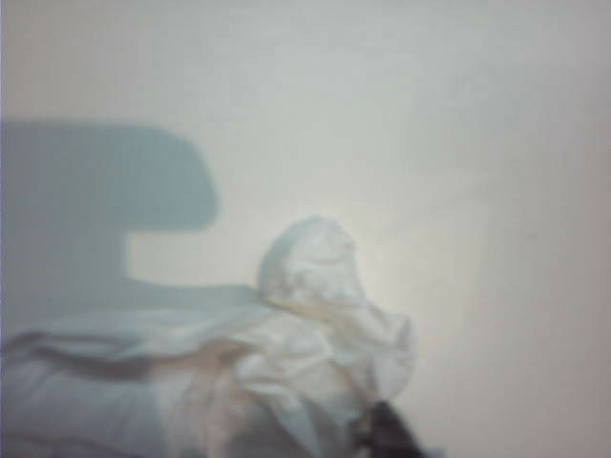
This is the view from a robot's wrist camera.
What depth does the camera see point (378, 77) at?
Around 5 inches
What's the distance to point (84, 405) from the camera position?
Around 4 inches
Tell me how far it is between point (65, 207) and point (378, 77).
Around 3 inches
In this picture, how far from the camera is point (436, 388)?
Around 5 inches
